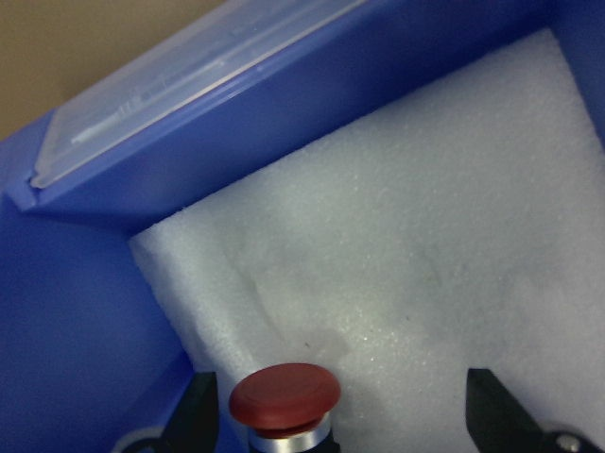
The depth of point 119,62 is 19.0 centimetres.
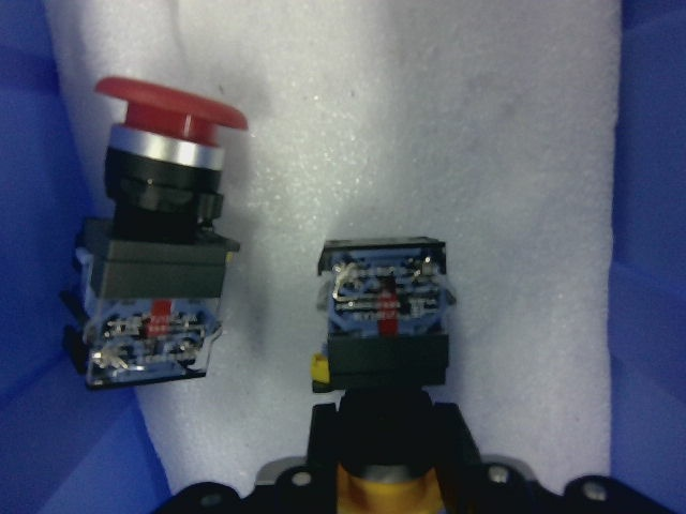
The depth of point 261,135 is 15.1 centimetres.
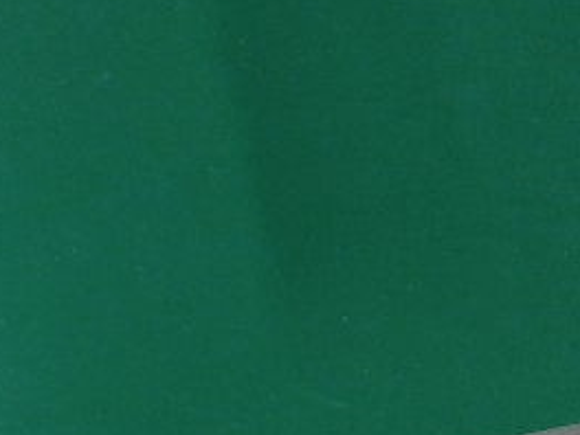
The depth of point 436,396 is 28.6 centimetres.
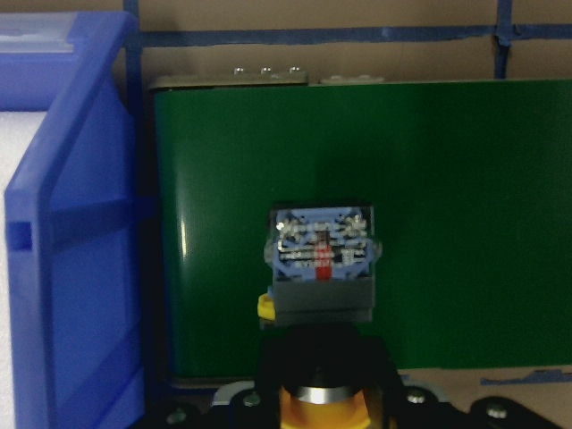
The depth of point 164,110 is 20.4 centimetres.
